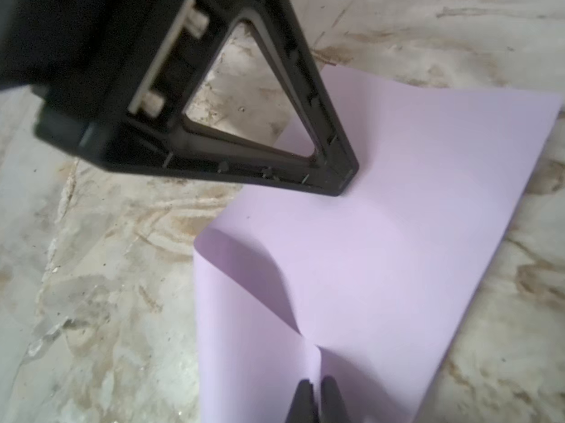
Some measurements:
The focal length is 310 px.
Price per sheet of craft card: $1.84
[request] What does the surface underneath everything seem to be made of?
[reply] Marble or marble-look stone
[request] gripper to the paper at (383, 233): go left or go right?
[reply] Right, as far as I can tell.
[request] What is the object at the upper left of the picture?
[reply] It is a black, angular frame-like object with a triangular opening.
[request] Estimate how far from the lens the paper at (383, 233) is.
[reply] About 110 millimetres from the camera.
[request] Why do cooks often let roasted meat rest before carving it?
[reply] Resting helps the meat hold on to its juices when it is cut.
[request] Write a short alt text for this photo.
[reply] Folded lilac sheet beside a black frame
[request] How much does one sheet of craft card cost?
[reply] $1.84
